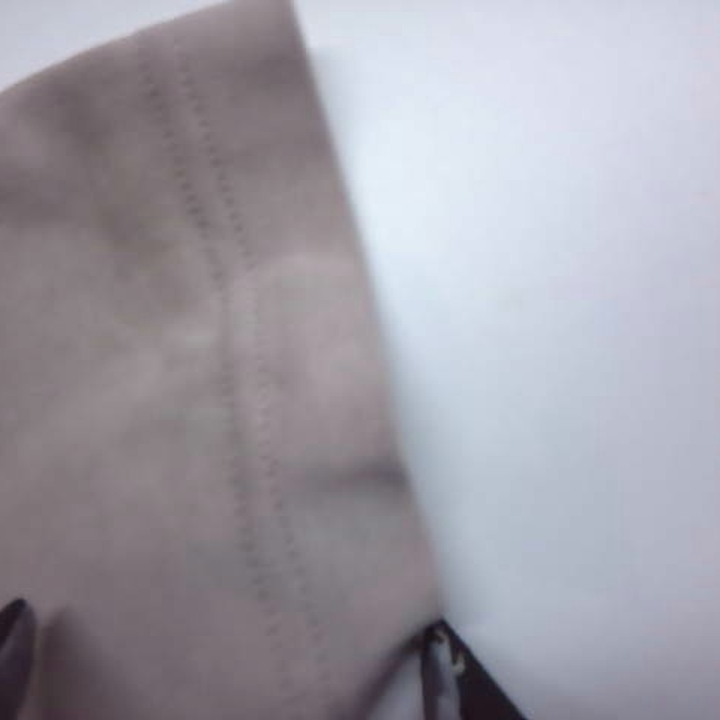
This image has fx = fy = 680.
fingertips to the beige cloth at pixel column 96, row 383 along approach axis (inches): 1.5
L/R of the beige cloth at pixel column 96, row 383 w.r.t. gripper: left
